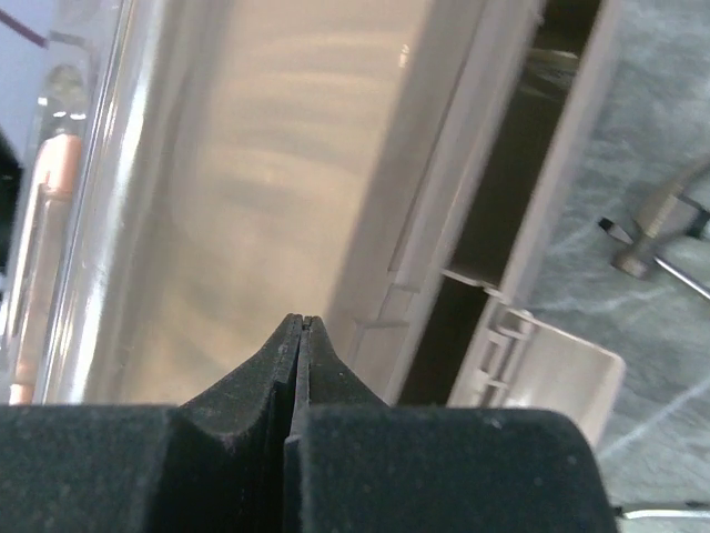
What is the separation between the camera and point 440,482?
1.21 inches

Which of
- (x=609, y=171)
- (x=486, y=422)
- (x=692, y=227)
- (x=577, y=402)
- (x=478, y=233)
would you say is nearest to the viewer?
(x=486, y=422)

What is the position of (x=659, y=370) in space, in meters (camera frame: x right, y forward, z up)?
(0.169, 0.278, -0.058)

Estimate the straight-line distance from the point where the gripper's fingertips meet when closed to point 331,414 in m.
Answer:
0.116

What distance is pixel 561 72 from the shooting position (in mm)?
307

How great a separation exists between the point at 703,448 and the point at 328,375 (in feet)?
0.880

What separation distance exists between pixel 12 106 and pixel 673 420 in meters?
0.723

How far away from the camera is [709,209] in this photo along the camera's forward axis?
0.268 m

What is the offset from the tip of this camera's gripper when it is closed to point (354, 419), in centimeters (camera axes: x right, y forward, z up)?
(1.7, -11.5, 0.8)

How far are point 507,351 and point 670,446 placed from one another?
5.16 inches

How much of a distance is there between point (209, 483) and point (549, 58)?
0.336 metres

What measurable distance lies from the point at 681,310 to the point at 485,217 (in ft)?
0.395

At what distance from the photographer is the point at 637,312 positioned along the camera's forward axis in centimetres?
28.5

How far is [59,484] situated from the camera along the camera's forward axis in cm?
2.9

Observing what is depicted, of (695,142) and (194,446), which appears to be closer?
(194,446)

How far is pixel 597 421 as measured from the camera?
20.6cm

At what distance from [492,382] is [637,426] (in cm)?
11.9

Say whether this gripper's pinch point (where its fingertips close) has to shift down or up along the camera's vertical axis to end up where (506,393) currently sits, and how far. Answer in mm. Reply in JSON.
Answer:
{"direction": "down", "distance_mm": 40}

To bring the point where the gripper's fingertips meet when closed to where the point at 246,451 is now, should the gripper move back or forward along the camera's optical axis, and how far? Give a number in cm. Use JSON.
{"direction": "back", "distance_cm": 10.4}

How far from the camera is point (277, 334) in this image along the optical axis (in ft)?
0.400

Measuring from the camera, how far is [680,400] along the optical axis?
0.273 metres

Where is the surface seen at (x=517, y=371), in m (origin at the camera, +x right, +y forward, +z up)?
(0.073, 0.223, -0.047)

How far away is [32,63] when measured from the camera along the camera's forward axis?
0.564m

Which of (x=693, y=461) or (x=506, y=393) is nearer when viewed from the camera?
(x=506, y=393)

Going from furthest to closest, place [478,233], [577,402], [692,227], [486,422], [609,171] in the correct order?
[478,233]
[609,171]
[692,227]
[577,402]
[486,422]

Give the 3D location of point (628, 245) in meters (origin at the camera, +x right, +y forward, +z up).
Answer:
(0.150, 0.275, 0.011)
